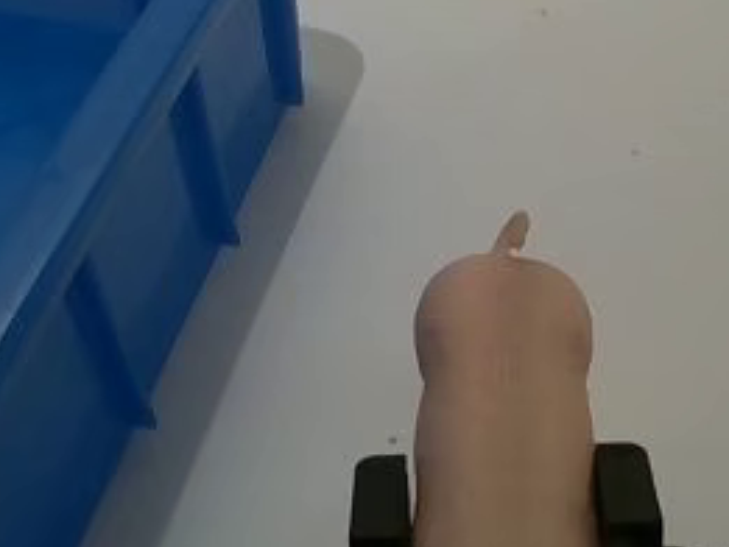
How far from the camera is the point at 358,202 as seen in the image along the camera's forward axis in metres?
0.259

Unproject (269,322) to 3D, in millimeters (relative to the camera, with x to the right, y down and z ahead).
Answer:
(-20, 10, 238)

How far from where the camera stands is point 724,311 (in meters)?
0.236

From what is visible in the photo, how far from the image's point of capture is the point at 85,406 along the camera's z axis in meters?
0.193

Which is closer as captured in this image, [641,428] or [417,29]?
[641,428]

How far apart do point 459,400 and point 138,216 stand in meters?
0.067

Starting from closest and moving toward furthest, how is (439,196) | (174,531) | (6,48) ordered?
1. (174,531)
2. (439,196)
3. (6,48)

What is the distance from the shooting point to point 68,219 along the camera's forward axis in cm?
16.3

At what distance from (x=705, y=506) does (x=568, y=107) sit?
11.4 centimetres

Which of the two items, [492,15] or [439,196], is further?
[492,15]

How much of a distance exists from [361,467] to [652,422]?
7.7cm

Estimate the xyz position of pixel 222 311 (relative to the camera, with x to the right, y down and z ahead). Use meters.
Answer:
(-0.030, 0.008, 0.239)

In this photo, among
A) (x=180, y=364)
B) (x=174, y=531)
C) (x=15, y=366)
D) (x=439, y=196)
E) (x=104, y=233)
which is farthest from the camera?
(x=439, y=196)

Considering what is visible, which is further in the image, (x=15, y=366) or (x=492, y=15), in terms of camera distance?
(x=492, y=15)

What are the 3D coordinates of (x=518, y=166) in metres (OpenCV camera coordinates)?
(0.038, -0.026, 0.265)

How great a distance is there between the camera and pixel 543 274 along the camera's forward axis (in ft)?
0.591

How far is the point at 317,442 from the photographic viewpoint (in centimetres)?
22.0

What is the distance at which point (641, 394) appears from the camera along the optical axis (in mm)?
224

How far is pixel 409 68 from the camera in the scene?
289 millimetres

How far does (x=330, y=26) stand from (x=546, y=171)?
78 mm

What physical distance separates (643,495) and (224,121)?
0.401 feet

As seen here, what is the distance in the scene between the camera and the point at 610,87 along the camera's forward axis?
0.927 ft
